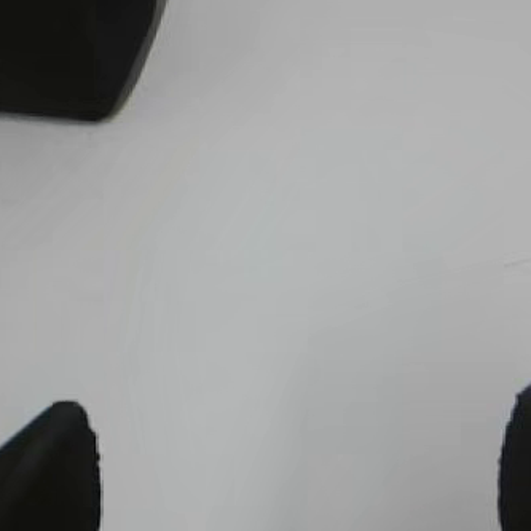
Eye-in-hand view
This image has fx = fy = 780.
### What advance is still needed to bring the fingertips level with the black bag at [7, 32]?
about 34 cm

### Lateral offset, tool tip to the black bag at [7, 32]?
15 cm left

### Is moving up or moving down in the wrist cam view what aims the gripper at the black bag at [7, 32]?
up

